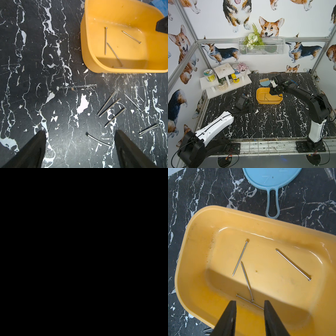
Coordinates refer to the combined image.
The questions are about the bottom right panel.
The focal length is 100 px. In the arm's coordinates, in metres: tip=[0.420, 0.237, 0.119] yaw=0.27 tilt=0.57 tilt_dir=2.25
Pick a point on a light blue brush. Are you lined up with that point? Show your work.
Light blue brush: at (273, 173)
Spot straight below the gripper: (263, 279)
Offset right in the image ≈ 0.022 m
Offset up in the image ≈ 0.194 m
Image right, in the arm's axes = (cos(yaw), sin(yaw)) = (cos(0.27), sin(0.27)) = (0.964, 0.267)
Image up, in the arm's axes = (-sin(yaw), cos(yaw)) = (-0.267, 0.964)
Move = offset right * image right + offset up * image up = 0.022 * (0.964, 0.267) + 0.194 * (-0.267, 0.964) = (-0.031, 0.193) m
New position = tip + move = (0.420, 0.237) + (-0.031, 0.193) = (0.389, 0.430) m
Distance to move = sqrt((-0.031)^2 + 0.193^2) = 0.195 m
Lined up (within 0.02 m)? 0.195 >= 0.02, so no
